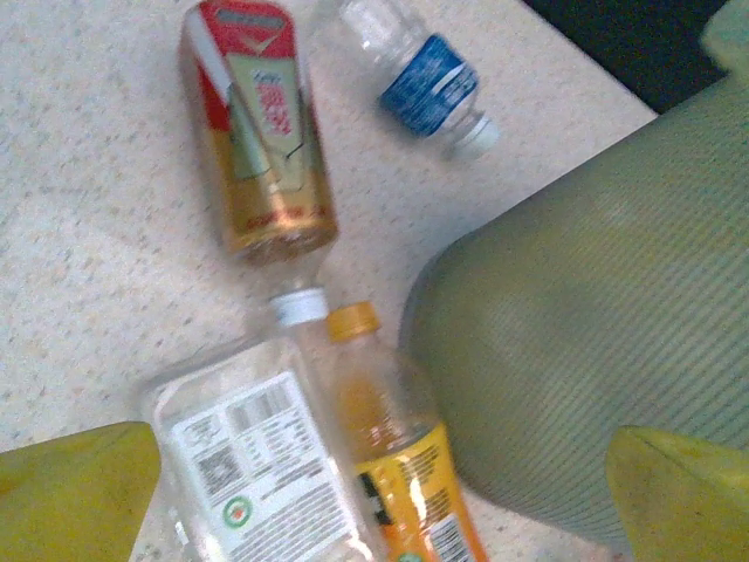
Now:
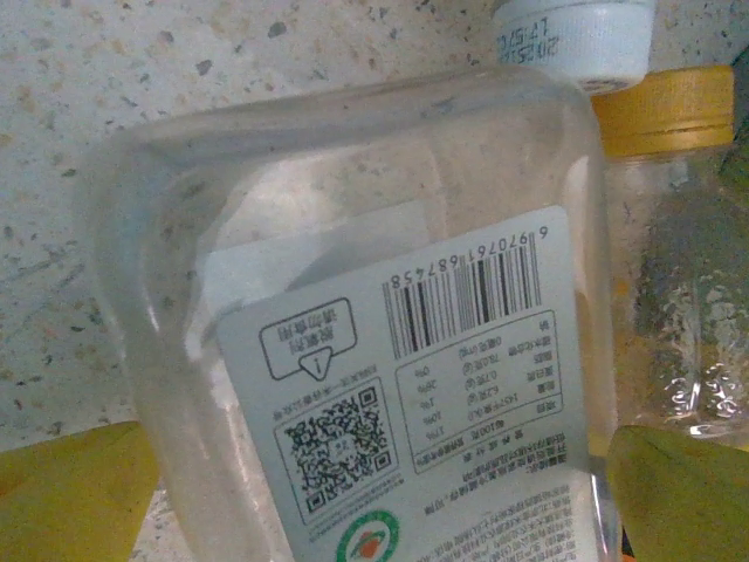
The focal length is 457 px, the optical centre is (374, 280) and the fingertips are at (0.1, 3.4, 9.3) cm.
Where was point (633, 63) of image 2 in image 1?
[319, 313]
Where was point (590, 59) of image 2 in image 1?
[302, 316]
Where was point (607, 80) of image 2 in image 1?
[311, 320]
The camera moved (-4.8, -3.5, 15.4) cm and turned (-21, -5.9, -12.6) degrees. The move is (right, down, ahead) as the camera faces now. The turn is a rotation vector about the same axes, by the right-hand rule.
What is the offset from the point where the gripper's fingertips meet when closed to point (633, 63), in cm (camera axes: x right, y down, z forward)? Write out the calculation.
Match in image 1: (319, 313)
Lens distortion: small
Corrected for the turn = (319, 313) rotated by (21, 5.9, 12.6) degrees = (378, 135)
Shift in x = 378 − 633 = -255 px
Pixels from centre = 378 − 374 = 4 px
Depth = (focal length × move right − pixels from centre × move ahead) ÷ shift = (457 × (-4.8) − 4 × 15.4) ÷ (-255) = (-2193.6 − 61.6) ÷ (-255) = -2255.2 ÷ (-255) = 8.8 cm
Right of the camera = (x − centre x) × depth ÷ focal length = (633 − 374) × 8.8 ÷ 457 = 5.0 cm
Down from the camera = (y − centre y) × depth ÷ focal length = (63 − 280) × 8.8 ÷ 457 = -4.2 cm
From the fingertips = (right, down, depth) − fingertips = (5.0, -4.2, 8.8) − (0.1, 3.4, 9.3) = (4.9, -7.6, -0.5) cm
Is that point where the fingertips would close? no
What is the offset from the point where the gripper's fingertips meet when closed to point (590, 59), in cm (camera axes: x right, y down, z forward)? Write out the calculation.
Match in image 1: (302, 316)
Lens distortion: small
Corrected for the turn = (302, 316) rotated by (21, 5.9, 12.6) degrees = (360, 134)
Shift in x = 360 − 590 = -230 px
Pixels from centre = 360 − 374 = -14 px
Depth = (focal length × move right − pixels from centre × move ahead) ÷ shift = (457 × (-4.8) − (-14) × 15.4) ÷ (-230) = (-2193.6 − (-215.6)) ÷ (-230) = -1978 ÷ (-230) = 8.6 cm
Right of the camera = (x − centre x) × depth ÷ focal length = (590 − 374) × 8.6 ÷ 457 = 4.1 cm
Down from the camera = (y − centre y) × depth ÷ focal length = (59 − 280) × 8.6 ÷ 457 = -4.2 cm
From the fingertips = (right, down, depth) − fingertips = (4.1, -4.2, 8.6) − (0.1, 3.4, 9.3) = (4.0, -7.6, -0.7) cm
Is that point where the fingertips would close? no
